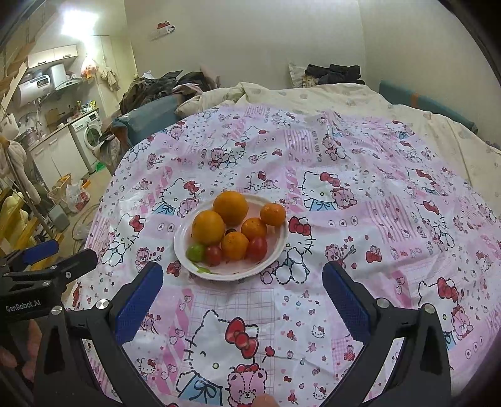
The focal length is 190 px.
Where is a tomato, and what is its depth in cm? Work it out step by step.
Location: (258, 246)
Edges: (254, 261), (259, 236)
Apparent span = √((259 - 254)² + (261 - 236)²) = 25 px
Real span ≈ 3.9 cm
Depth = focal length · real span / apparent span = 190 · 3.9 / 25 = 29.6 cm
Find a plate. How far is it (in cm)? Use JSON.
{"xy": [232, 270], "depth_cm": 28.8}
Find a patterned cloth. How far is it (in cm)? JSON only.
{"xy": [371, 201], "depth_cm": 31.5}
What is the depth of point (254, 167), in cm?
46.9
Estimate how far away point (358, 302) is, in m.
0.07
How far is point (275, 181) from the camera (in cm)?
44.2
